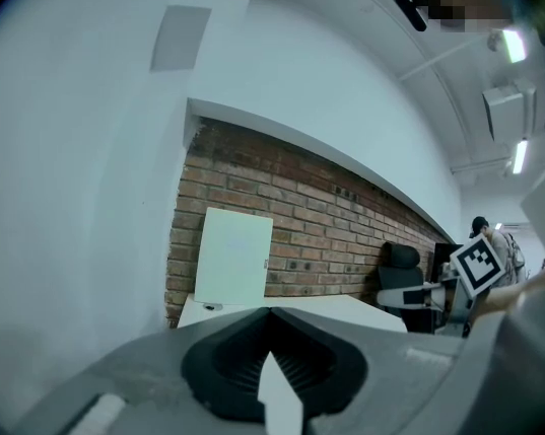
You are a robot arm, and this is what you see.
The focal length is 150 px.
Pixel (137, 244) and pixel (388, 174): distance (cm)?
111.0 cm

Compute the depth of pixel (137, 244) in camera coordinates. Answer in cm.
29.0 cm

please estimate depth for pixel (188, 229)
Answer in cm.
50.1 cm

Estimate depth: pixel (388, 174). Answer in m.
0.739 m

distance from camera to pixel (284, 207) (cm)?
65.4 cm

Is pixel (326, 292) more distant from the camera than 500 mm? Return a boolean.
true

